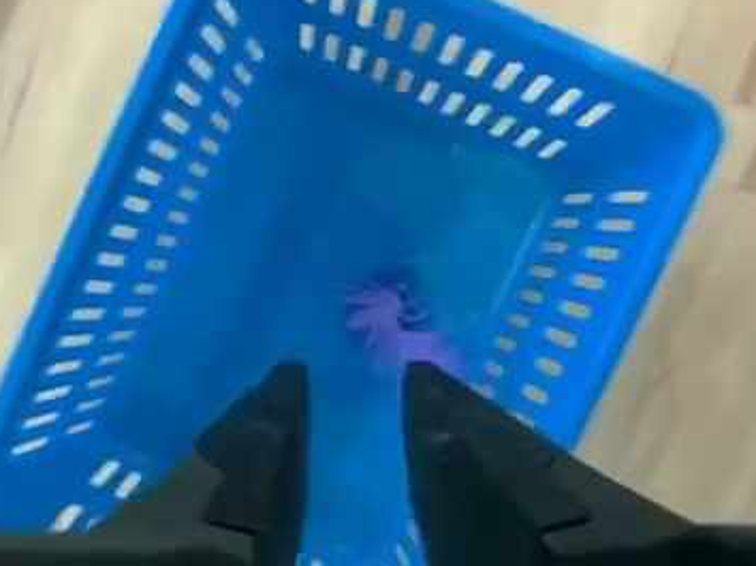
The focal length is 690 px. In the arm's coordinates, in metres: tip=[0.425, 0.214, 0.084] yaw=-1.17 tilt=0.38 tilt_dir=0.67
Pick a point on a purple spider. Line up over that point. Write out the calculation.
Purple spider: pixel (391, 323)
Spot straight below the gripper: (369, 350)
Gap right in the picture ≈ 0.006 m
Gap up in the picture ≈ 0.007 m
Picture right, in the arm's axes = (cos(yaw), sin(yaw)) = (cos(-1.17), sin(-1.17)) = (0.390, -0.921)
Picture up, in the arm's axes = (-sin(yaw), cos(yaw)) = (0.921, 0.390)
Move = gap right × picture right + gap up × picture up = 0.006 × (0.390, -0.921) + 0.007 × (0.921, 0.390) = (0.009, -0.003) m
New position = tip + move = (0.425, 0.214) + (0.009, -0.003) = (0.434, 0.211) m
Distance to move = √(0.009² + (-0.003)²) = 0.009 m
Lined up before moving (within 0.02 m)? 0.009 < 0.02, so yes
